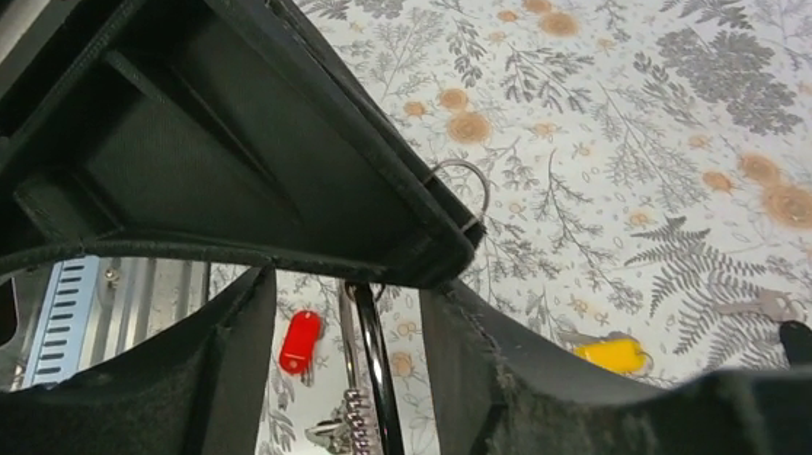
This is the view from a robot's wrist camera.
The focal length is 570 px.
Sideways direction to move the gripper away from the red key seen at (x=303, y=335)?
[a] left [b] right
b
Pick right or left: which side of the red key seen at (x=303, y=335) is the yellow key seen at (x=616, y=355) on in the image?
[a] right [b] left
a
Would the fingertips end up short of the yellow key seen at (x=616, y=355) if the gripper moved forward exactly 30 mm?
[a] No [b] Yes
b
